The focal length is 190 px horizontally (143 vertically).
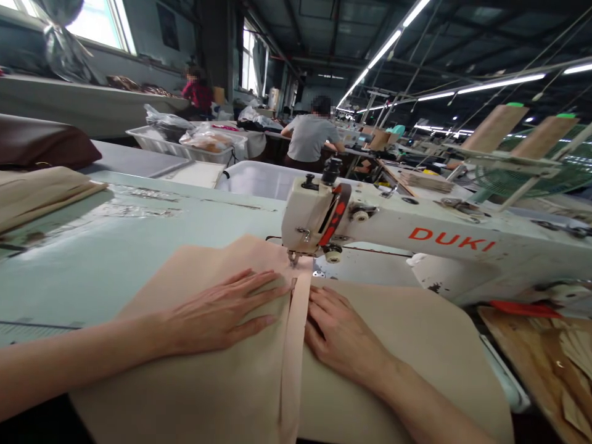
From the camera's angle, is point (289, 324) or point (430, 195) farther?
point (430, 195)

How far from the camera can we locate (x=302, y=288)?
30.0 centimetres

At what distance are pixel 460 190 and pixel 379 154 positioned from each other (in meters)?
0.888

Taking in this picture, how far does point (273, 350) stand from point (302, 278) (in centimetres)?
12.6

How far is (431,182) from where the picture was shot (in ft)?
3.887

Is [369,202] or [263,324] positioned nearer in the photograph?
[369,202]

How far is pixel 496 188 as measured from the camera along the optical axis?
2.371ft

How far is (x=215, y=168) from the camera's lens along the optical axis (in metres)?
0.843

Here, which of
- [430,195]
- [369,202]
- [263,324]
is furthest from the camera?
[430,195]

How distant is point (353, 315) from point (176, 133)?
1.712 meters

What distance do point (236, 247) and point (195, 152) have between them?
131.1 cm

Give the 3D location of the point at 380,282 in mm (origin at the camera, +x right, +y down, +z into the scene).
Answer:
(165, 154, 360)

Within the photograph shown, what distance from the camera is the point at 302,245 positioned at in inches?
10.57

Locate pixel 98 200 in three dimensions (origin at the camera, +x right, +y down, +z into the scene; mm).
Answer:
(-428, -62, 442)

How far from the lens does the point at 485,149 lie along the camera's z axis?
0.354 m

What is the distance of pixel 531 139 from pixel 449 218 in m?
0.406

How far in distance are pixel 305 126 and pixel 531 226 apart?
167.5 cm

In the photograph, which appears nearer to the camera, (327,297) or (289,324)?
(289,324)

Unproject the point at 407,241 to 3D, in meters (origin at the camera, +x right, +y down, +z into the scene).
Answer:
(0.139, 0.033, 0.228)

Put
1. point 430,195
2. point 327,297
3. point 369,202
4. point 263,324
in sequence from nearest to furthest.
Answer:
point 369,202 < point 263,324 < point 327,297 < point 430,195

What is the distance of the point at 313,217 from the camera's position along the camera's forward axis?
220 mm

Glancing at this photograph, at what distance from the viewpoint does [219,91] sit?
12.404 feet

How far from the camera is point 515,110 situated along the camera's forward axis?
0.997 ft
